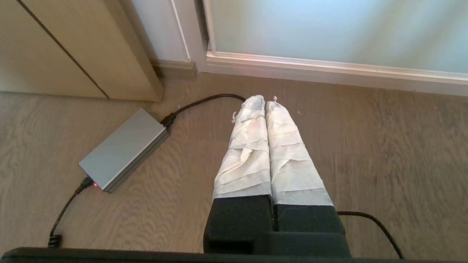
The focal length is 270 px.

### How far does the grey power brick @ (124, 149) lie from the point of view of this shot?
704 mm

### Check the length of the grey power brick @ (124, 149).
219 mm

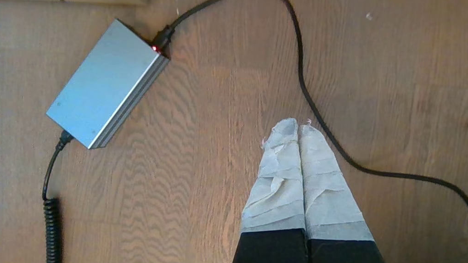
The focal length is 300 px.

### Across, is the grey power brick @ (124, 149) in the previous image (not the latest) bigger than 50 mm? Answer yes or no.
yes

